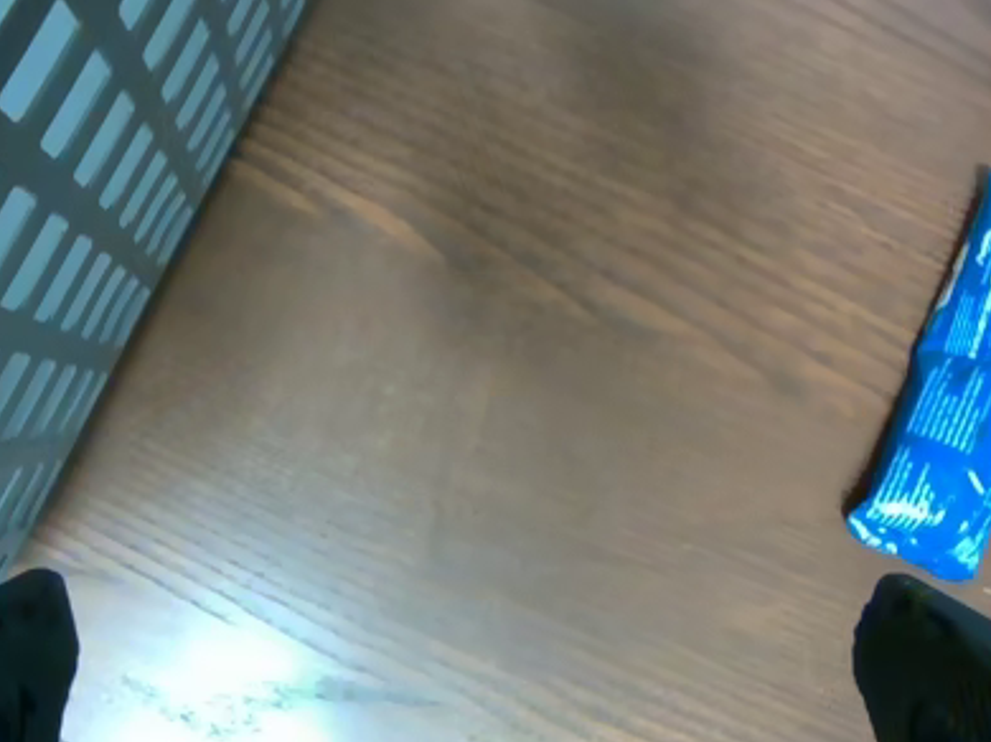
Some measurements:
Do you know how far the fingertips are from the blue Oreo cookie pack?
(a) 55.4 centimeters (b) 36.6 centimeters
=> b
